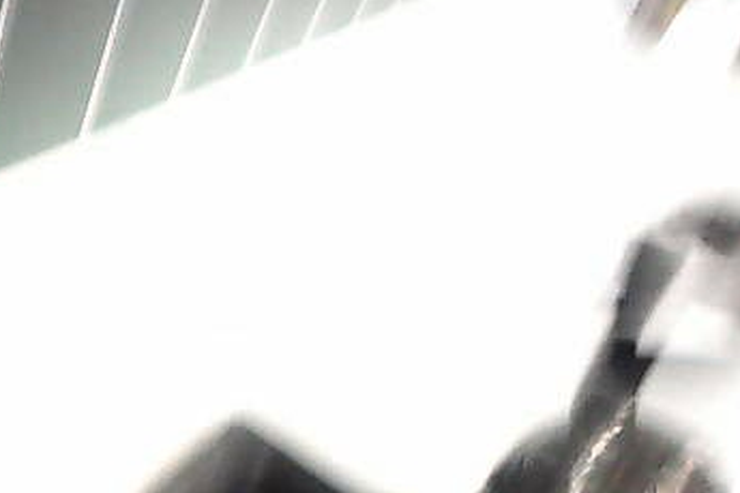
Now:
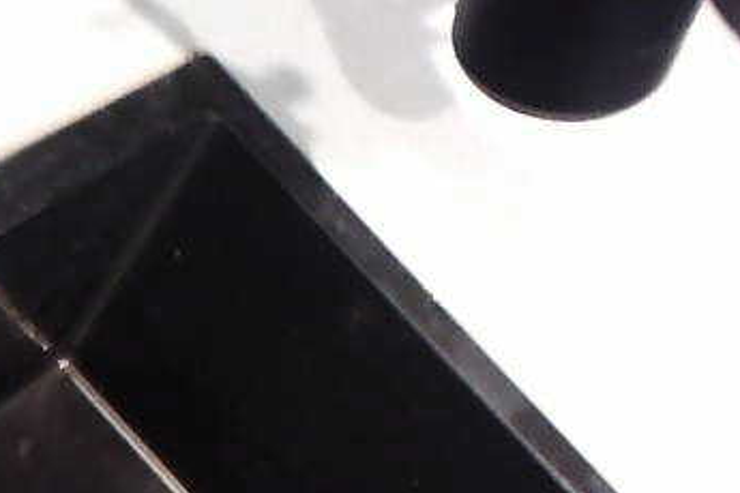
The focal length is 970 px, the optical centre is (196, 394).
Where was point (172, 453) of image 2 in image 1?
out of view
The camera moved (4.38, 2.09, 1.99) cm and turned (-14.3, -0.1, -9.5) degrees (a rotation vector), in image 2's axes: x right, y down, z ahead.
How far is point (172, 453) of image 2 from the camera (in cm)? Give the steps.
Same point in image 1: out of view, so can't triangulate
Estimated depth ≈ 56.3 cm
